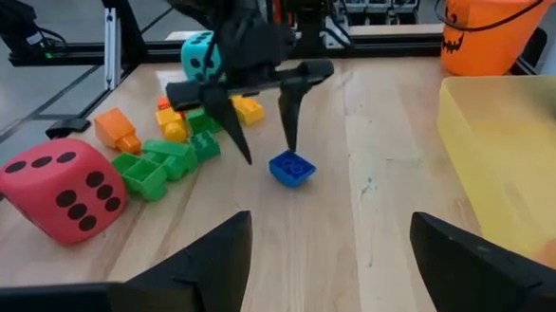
Which has fewer pixel columns between it and the image's left edge: the red die at <62, 184> or the blue brick at <291, 170>?
the red die
Cutting the photo along a vertical line between the blue brick at <291, 170> and the red die at <62, 184>, which half, left or right, would the red die at <62, 184> end up in?
left
